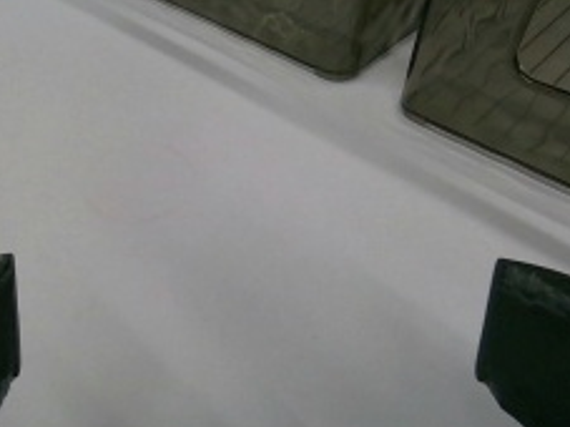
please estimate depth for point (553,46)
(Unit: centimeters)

25.5 centimeters.

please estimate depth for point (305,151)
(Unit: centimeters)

20.2 centimeters.

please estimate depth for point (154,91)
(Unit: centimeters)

22.3 centimeters.

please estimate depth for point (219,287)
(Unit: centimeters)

15.9 centimeters.

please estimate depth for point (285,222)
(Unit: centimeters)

17.8 centimeters.

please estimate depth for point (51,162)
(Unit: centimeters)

19.1 centimeters.

